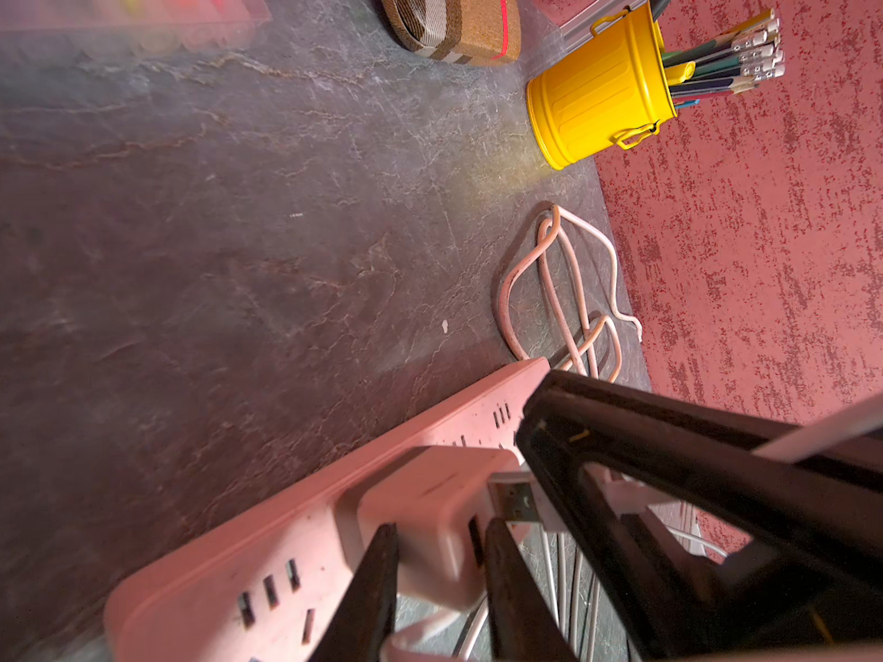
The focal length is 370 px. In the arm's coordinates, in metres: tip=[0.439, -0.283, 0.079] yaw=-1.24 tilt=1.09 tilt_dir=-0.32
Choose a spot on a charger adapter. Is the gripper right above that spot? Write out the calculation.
Charger adapter: pixel (419, 498)
Where the gripper would land: (441, 538)
Error right in the picture: about -0.004 m
Error up in the picture: about 0.009 m
Picture right, in the arm's axes = (cos(yaw), sin(yaw)) = (cos(-1.24), sin(-1.24)) = (0.325, -0.946)
Picture up, in the arm's axes = (-sin(yaw), cos(yaw)) = (0.946, 0.325)
Move = error right * picture right + error up * picture up = -0.004 * (0.325, -0.946) + 0.009 * (0.946, 0.325) = (0.007, 0.007) m
Goal = tip + move = (0.439, -0.283) + (0.007, 0.007) = (0.446, -0.276) m
Length of the move = sqrt(0.007^2 + 0.007^2) = 0.010 m
Lined up (within 0.02 m)? 0.010 < 0.02, so yes
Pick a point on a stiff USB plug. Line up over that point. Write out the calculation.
Stiff USB plug: pixel (512, 500)
Where the gripper would land: (441, 538)
Error right in the picture: about 0.013 m
Error up in the picture: about 0.008 m
Picture right, in the arm's axes = (cos(yaw), sin(yaw)) = (cos(-1.24), sin(-1.24)) = (0.325, -0.946)
Picture up, in the arm's axes = (-sin(yaw), cos(yaw)) = (0.946, 0.325)
Move = error right * picture right + error up * picture up = 0.013 * (0.325, -0.946) + 0.008 * (0.946, 0.325) = (0.012, -0.010) m
Goal = tip + move = (0.439, -0.283) + (0.012, -0.010) = (0.451, -0.293) m
Length of the move = sqrt(0.012^2 + (-0.010)^2) = 0.016 m
Lined up to begin with (within 0.02 m)? 0.016 < 0.02, so yes
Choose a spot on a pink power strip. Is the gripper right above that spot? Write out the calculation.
Pink power strip: pixel (259, 545)
Where the gripper would land: (441, 538)
Error right in the picture: about -0.029 m
Error up in the picture: about -0.002 m
Picture right, in the arm's axes = (cos(yaw), sin(yaw)) = (cos(-1.24), sin(-1.24)) = (0.325, -0.946)
Picture up, in the arm's axes = (-sin(yaw), cos(yaw)) = (0.946, 0.325)
Move = error right * picture right + error up * picture up = -0.029 * (0.325, -0.946) + (-0.002) * (0.946, 0.325) = (-0.011, 0.027) m
Goal = tip + move = (0.439, -0.283) + (-0.011, 0.027) = (0.428, -0.256) m
Length of the move = sqrt((-0.011)^2 + 0.027^2) = 0.029 m
Lined up (within 0.02 m)? 0.029 >= 0.02, so no
